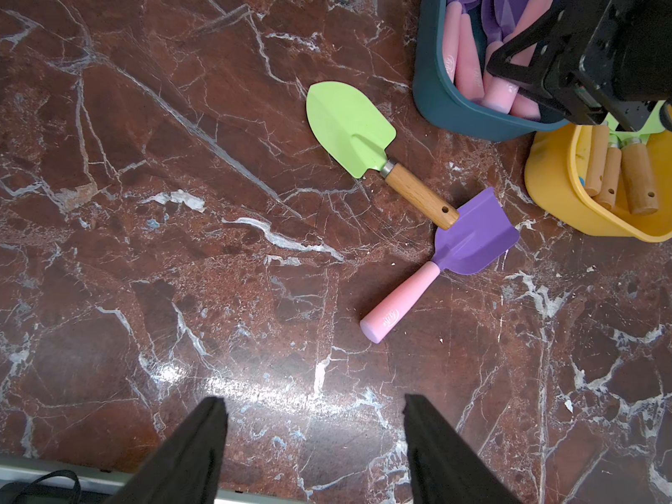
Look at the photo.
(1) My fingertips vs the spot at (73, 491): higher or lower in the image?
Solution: higher
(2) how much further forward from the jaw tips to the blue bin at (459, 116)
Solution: around 239 mm
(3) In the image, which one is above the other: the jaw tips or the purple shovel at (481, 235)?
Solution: the purple shovel at (481, 235)
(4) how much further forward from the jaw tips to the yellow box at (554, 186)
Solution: around 233 mm
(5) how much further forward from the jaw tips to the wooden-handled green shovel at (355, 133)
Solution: around 255 mm
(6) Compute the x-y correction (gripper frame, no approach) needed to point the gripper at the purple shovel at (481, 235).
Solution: right 188 mm, then down 40 mm
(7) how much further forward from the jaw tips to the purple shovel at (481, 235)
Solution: around 226 mm
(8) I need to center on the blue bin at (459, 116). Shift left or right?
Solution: right
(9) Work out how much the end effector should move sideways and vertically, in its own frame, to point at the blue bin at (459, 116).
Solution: right 143 mm, then up 73 mm
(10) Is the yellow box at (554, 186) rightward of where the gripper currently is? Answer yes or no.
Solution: yes
